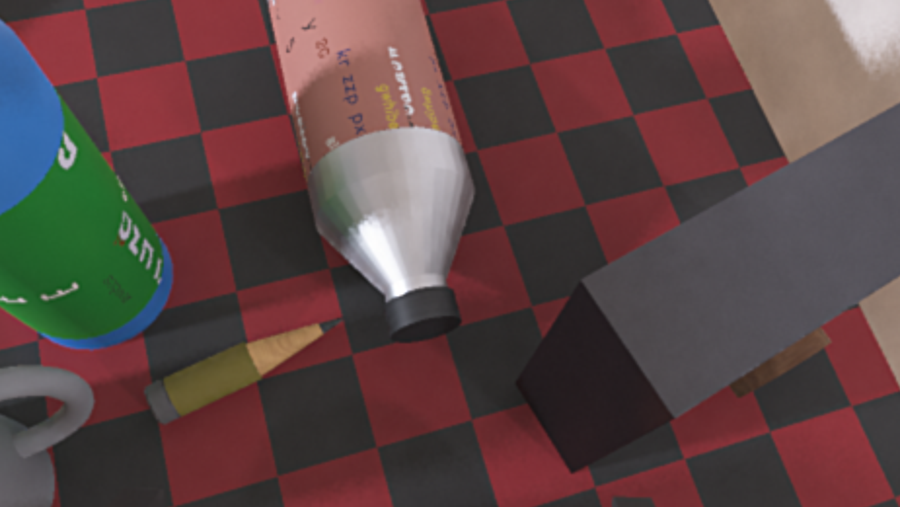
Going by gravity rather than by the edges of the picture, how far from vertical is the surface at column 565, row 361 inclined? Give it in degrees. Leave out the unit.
0
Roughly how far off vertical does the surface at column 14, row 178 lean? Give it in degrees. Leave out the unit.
0
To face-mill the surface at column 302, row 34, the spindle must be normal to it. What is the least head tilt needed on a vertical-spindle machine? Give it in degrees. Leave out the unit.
42
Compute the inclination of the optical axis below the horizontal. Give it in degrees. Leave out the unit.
66
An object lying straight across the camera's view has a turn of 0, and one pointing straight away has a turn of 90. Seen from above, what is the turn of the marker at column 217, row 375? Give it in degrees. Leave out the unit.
28
